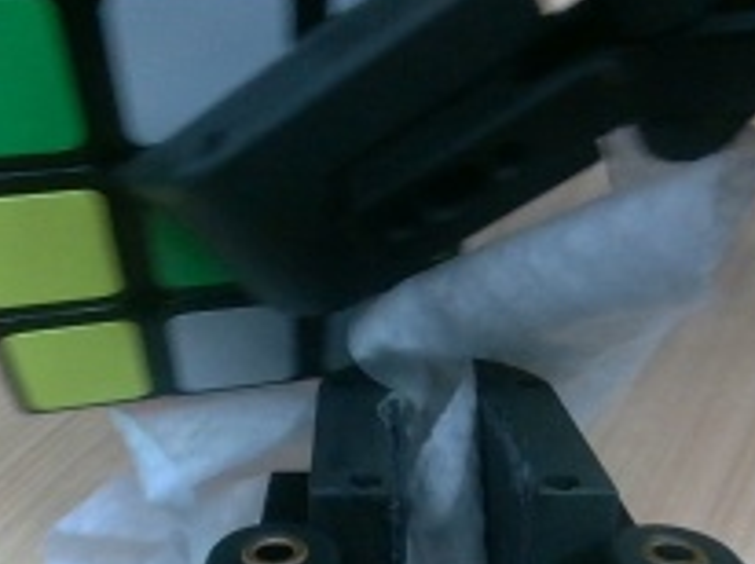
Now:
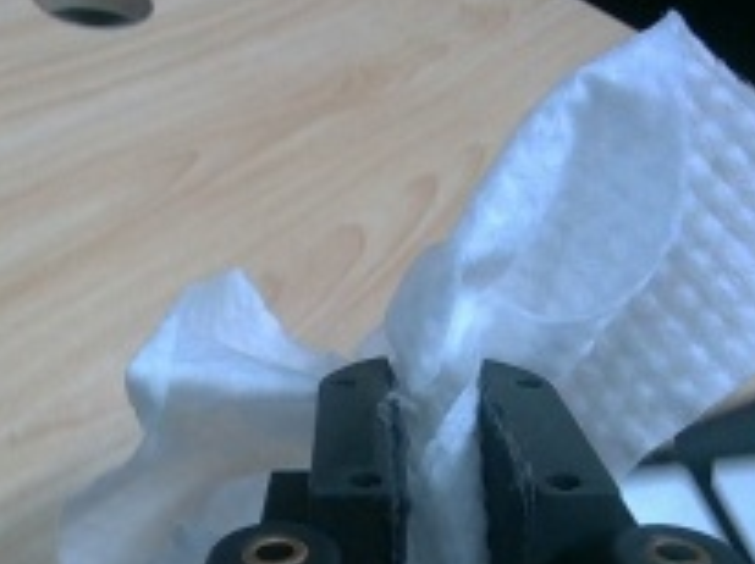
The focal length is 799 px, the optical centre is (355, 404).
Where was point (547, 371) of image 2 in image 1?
moved
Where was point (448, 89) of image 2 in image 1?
out of view
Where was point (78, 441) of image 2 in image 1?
out of view
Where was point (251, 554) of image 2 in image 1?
on the gripper
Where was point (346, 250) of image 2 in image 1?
hidden
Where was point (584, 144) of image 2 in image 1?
out of view
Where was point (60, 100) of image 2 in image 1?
out of view
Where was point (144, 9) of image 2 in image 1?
out of view
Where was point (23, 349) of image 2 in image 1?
out of view
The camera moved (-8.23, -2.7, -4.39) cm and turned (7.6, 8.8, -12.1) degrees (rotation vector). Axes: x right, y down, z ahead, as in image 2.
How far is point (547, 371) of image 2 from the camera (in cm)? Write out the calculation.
Same point in image 1: it moved, so can't triangulate
Estimated depth: about 11.0 cm
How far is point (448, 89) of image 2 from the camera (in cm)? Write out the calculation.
Same point in image 1: out of view, so can't triangulate
Estimated depth: about 35.7 cm
